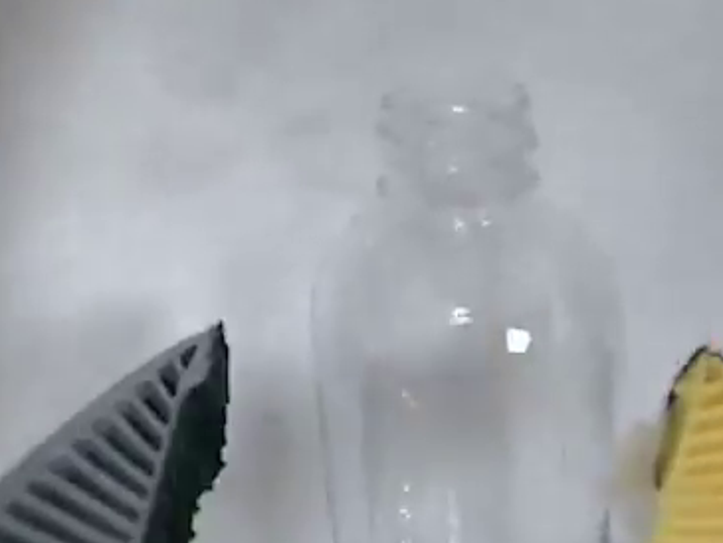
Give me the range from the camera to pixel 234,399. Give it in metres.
0.153 metres
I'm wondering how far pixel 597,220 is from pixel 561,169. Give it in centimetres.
1.1 centimetres
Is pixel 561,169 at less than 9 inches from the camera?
yes
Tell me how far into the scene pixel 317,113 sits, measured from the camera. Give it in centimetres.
12.9 centimetres
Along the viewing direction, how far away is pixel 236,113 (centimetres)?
12.8 centimetres
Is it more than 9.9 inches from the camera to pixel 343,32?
no
